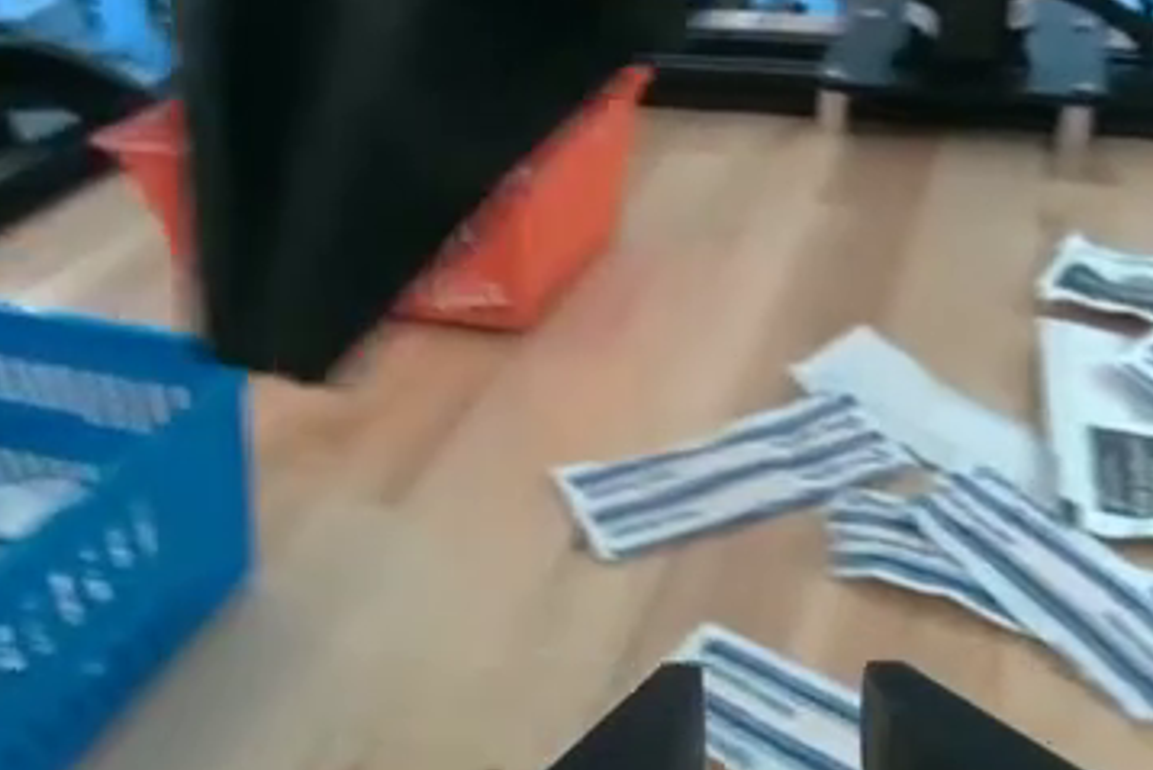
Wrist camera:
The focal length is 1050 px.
The true length of the blue-striped white packet @ column 803, row 449, not its pixel size, is 8.7 centimetres.
From the blue-striped white packet @ column 803, row 449 to the bandage packet @ column 1096, row 278 it is 13.9 centimetres.
From where the picture was taken, the blue-striped white packet @ column 803, row 449 is about 28.3 centimetres away.
